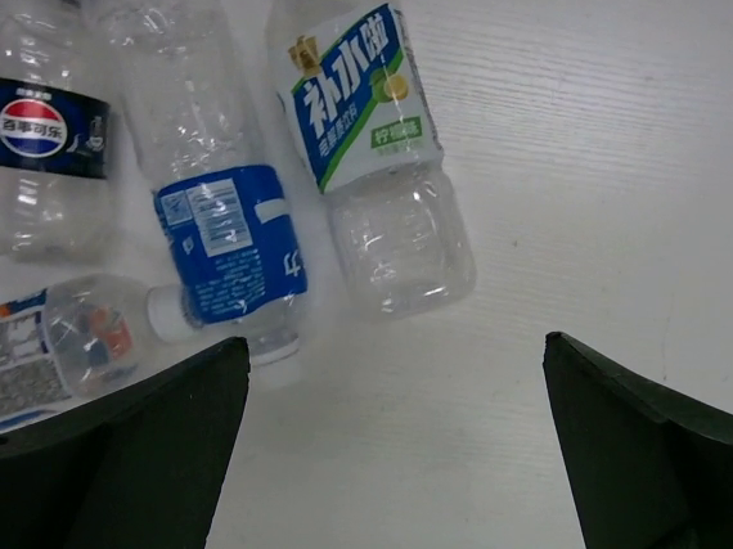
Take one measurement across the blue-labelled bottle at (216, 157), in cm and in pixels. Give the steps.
Real span ≈ 5.6 cm
Opposite edges: (149, 180), (261, 143)
Span in pixels = √((261 - 149)² + (180 - 143)²) = 118 px
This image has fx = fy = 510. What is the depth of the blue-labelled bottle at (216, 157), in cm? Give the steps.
Distance from the camera = focal length × real span / span in pixels = 510 × 5.6 / 118 = 24.2 cm
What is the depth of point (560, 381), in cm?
13.2
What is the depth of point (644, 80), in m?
0.282
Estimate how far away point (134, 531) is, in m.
0.088
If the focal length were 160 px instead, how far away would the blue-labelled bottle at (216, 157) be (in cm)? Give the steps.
Distance from the camera = focal length × real span / span in pixels = 160 × 5.6 / 118 = 7.6 cm
